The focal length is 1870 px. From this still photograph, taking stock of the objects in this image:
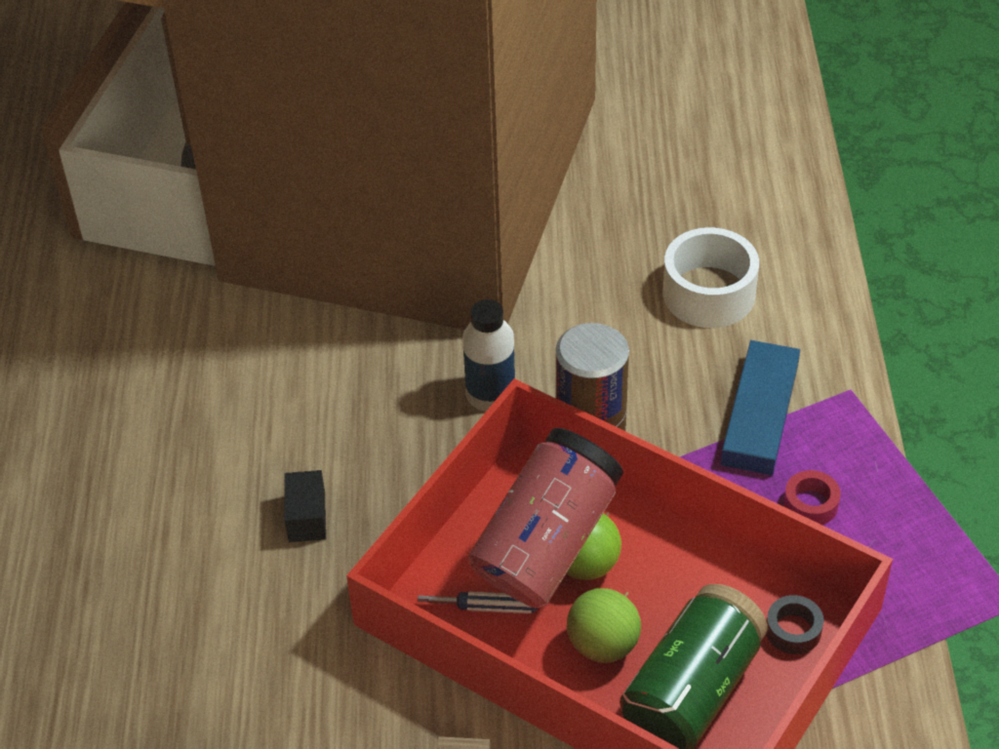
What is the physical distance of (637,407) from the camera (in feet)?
5.884

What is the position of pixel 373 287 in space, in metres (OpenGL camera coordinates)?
(-0.125, 0.087, -1.857)

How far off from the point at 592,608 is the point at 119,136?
76.9 cm

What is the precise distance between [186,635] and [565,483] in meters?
0.364

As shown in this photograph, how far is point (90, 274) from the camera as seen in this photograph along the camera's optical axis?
1930 millimetres

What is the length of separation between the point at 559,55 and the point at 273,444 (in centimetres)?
47.8

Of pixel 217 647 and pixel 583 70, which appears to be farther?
pixel 583 70

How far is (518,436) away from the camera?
1768mm

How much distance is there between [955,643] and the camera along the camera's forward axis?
2.388 m

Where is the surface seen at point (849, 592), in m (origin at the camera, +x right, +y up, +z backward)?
(0.305, -0.190, -1.632)

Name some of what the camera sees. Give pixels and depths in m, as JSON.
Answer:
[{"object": "block", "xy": [760, 408], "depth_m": 1.755}]

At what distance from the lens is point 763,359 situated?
1794 mm

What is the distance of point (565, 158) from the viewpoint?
6.530ft

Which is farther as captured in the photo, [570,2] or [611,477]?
[570,2]

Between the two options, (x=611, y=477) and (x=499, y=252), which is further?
(x=499, y=252)

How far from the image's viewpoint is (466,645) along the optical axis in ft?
5.047

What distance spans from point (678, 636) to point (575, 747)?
0.416 ft

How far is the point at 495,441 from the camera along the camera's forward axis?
1.725m
